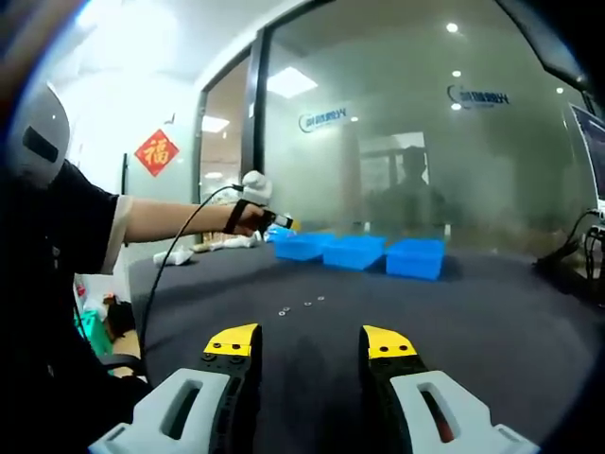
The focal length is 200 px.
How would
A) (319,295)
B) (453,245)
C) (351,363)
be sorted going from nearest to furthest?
1. (351,363)
2. (319,295)
3. (453,245)

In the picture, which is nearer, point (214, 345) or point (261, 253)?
point (214, 345)

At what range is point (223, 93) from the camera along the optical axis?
1318mm

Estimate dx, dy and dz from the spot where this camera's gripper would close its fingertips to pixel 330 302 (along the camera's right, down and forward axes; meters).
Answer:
(0.016, 0.049, 0.162)

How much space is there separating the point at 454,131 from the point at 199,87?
223.1 cm

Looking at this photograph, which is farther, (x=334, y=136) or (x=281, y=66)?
(x=281, y=66)

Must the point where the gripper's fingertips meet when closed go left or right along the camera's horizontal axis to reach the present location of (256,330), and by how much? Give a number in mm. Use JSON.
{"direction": "left", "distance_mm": 42}

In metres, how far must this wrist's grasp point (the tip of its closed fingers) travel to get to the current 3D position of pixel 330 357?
0.075

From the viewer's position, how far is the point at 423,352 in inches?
5.91

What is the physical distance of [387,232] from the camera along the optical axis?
2.198 feet

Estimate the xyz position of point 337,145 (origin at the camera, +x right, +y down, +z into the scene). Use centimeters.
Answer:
(9.8, -34.9, 73.8)

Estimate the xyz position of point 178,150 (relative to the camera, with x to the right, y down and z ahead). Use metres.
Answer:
(-1.215, -0.745, 1.404)

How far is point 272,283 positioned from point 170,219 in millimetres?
236

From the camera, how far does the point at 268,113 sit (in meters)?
0.948

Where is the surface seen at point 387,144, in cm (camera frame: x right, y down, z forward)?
(26.1, -31.1, 61.8)

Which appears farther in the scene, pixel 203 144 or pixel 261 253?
pixel 203 144

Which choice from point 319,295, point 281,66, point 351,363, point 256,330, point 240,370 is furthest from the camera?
point 281,66

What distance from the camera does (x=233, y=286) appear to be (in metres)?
0.358

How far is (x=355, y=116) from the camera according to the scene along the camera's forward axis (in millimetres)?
667

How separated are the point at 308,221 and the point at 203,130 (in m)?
1.555

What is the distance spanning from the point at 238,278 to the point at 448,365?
1.301 ft

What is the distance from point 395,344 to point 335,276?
12.80 inches

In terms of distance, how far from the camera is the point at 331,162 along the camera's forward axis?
766mm

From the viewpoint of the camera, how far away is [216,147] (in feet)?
4.702

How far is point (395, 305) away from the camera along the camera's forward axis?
25.9 centimetres

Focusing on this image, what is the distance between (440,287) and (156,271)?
2.173ft

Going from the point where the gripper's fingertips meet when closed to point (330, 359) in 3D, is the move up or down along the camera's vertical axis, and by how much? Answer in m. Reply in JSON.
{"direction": "down", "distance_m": 0.065}
